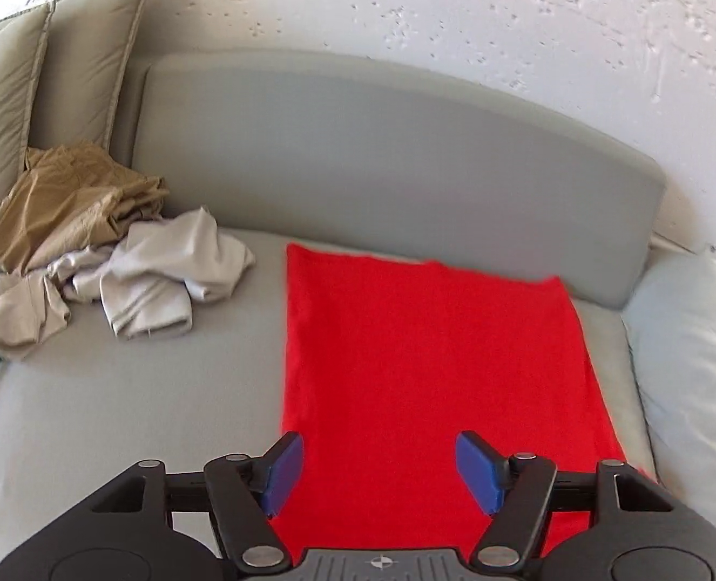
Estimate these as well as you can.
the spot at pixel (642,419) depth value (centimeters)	41
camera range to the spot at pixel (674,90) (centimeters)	47
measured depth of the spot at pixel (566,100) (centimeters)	56
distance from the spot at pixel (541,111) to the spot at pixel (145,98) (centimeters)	63
